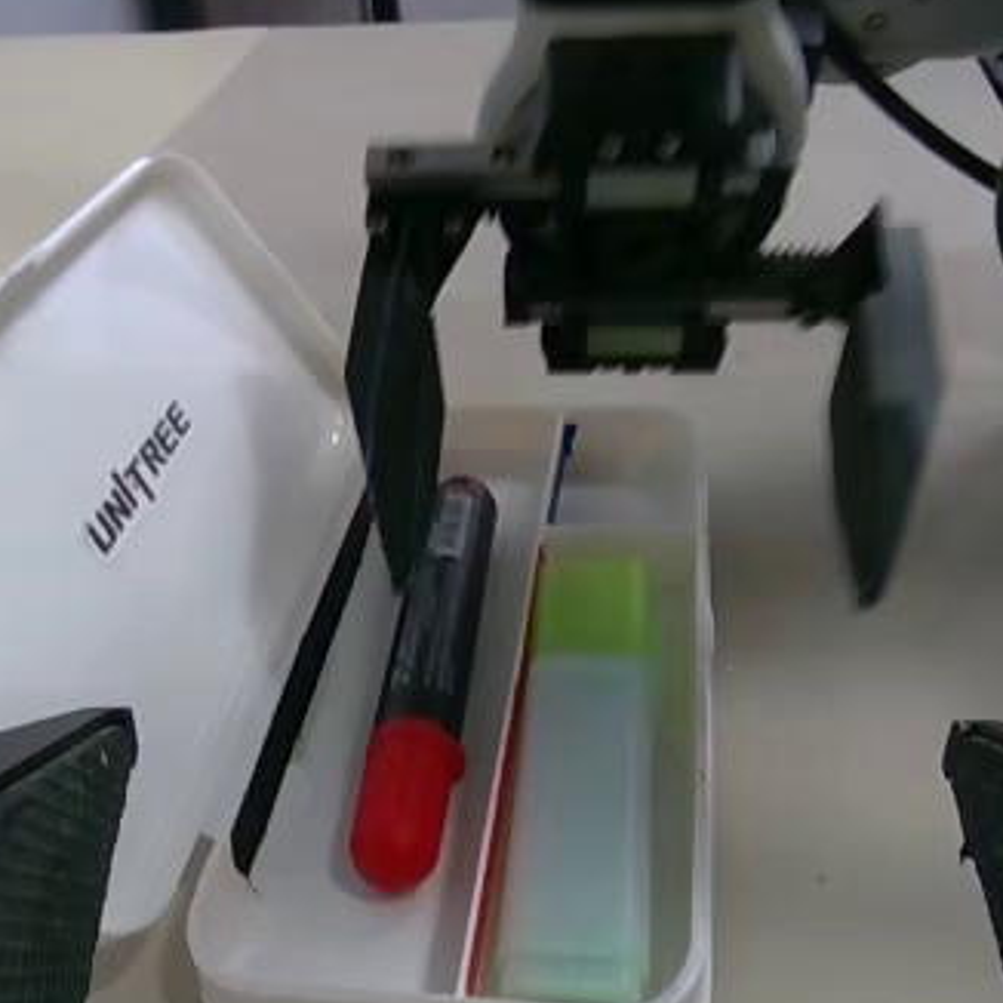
Which way in the image would the mint-green highlighter located at x=570, y=946 need to slide to cover the red marker located at x=413, y=764, right or left?

Left

To bring the red marker located at x=413, y=764 into the middle of the view after focusing on the mint-green highlighter located at x=570, y=946, should I tell the operator to pan left or right?

Left

If fog creeps into the image from the top edge, which of the red marker located at x=413, y=764 or the mint-green highlighter located at x=570, y=946 is swallowed first?

The red marker

